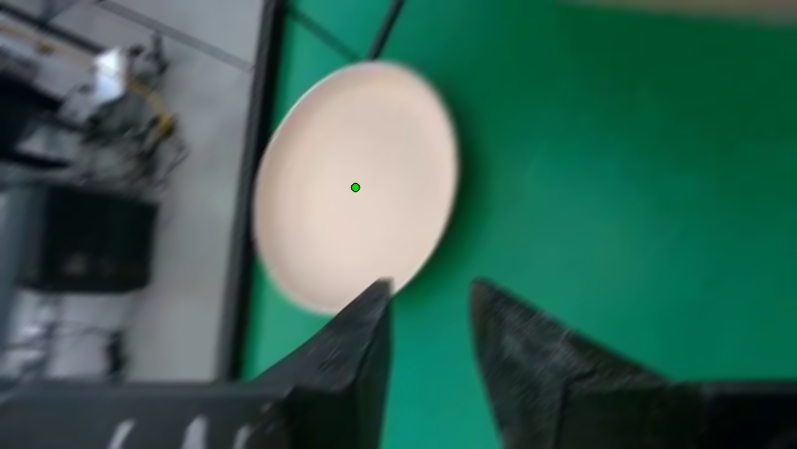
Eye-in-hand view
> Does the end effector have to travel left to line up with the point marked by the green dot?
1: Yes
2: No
1
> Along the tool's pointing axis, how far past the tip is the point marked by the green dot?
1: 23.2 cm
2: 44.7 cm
1
